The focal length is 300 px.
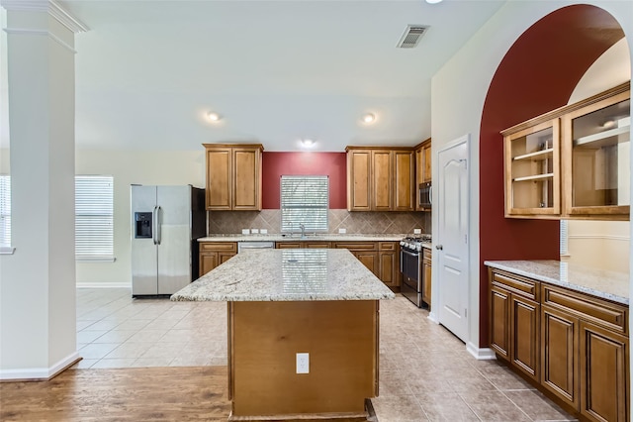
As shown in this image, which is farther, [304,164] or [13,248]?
[304,164]

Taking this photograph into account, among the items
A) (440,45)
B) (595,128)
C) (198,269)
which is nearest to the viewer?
(595,128)

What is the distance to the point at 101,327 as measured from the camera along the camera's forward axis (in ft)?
11.6

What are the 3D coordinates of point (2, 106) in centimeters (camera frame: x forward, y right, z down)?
(442, -465, -154)

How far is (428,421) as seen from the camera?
188 cm

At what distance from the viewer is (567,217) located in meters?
2.07

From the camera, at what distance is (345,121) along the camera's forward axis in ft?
16.1

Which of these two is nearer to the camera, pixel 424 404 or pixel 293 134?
pixel 424 404

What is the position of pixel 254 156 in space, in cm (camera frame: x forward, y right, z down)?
(522, -108, -96)

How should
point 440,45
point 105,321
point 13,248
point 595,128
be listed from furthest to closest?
point 105,321 > point 440,45 > point 13,248 > point 595,128

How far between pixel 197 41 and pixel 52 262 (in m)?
2.33

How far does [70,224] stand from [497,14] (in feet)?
13.4

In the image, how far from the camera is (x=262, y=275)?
6.72ft

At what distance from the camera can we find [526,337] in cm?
221

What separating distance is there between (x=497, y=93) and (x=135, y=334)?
4390 mm

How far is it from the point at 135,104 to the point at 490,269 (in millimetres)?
5121

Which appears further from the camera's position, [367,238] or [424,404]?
[367,238]

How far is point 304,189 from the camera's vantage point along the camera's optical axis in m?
5.61

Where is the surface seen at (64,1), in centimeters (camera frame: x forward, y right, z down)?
(238, -201, -167)

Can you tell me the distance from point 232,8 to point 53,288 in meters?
2.70

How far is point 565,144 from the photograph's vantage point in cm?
208

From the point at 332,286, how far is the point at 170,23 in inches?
104

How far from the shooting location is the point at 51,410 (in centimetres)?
199
